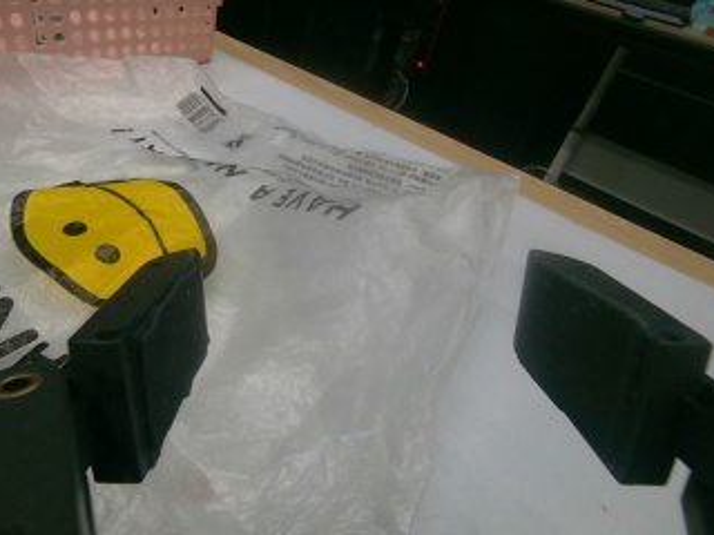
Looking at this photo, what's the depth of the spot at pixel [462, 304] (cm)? About 27.4 cm
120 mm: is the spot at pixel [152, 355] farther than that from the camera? No
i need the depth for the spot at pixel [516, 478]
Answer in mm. About 209 mm
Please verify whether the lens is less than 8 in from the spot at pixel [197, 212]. No
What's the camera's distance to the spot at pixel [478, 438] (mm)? About 219 mm
